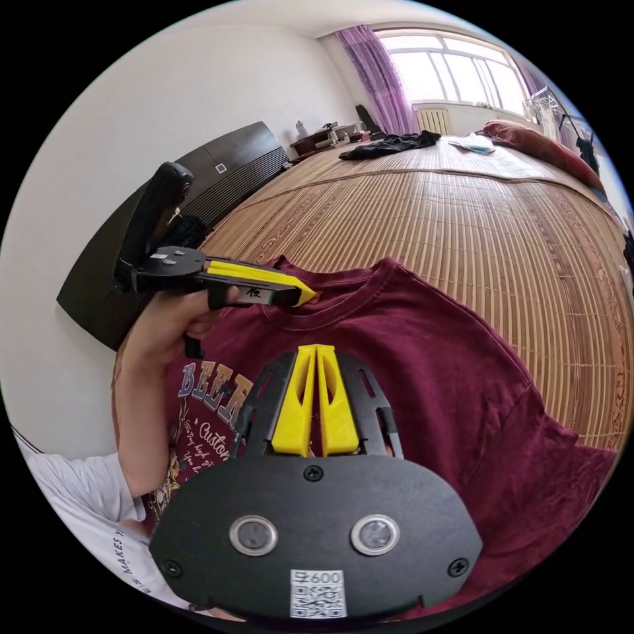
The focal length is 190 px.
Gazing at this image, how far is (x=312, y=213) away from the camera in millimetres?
477

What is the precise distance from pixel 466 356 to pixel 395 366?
0.08 m

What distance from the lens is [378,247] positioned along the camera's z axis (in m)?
0.30

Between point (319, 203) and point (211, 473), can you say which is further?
point (319, 203)

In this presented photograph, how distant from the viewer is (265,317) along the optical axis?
30.5 cm

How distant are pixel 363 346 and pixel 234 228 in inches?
32.99

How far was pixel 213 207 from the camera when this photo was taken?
4.342 ft

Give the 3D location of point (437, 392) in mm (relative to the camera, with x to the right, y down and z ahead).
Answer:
(119, 68, 154)

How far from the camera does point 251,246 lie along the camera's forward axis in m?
0.53

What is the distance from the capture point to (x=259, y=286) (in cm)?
18.3

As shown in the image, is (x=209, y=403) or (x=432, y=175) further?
(x=432, y=175)

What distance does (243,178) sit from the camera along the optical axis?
143.4cm

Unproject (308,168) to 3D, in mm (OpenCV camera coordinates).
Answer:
(-60, -1057, 1009)

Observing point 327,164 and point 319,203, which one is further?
point 327,164

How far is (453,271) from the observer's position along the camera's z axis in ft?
0.71

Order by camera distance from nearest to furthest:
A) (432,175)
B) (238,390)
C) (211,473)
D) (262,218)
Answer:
1. (211,473)
2. (238,390)
3. (432,175)
4. (262,218)

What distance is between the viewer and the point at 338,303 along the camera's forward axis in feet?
0.84

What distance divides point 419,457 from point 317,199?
671 mm

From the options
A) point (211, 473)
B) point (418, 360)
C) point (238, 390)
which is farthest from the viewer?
point (238, 390)

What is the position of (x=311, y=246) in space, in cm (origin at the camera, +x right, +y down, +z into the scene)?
(-1.3, -16.8, 38.1)

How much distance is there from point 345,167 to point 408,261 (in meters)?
0.79

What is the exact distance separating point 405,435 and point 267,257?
17.48 inches

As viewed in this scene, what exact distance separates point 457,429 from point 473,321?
0.12 m
